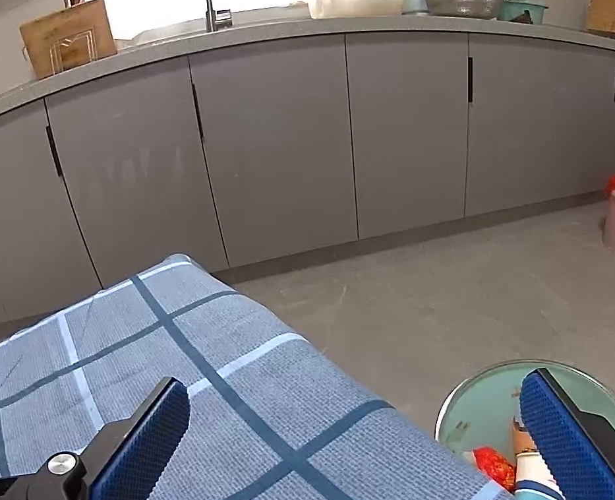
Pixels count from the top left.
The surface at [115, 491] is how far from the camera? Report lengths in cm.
Looks like 6.7cm.
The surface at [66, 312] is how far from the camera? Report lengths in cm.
Looks like 41.1cm.
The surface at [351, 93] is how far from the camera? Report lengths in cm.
Looks like 109.0cm.
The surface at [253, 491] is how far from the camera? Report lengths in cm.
Looks like 22.3cm.
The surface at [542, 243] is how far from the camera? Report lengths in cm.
Looks like 132.1cm.
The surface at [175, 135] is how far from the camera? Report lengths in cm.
Looks like 103.6cm.
